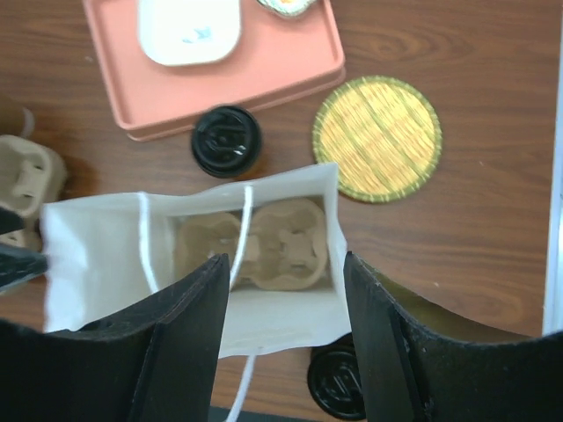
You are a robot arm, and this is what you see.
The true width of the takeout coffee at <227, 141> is 8.5 centimetres.
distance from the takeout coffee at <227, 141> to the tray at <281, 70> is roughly 16.7 centimetres
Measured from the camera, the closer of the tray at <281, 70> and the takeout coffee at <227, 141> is the takeout coffee.
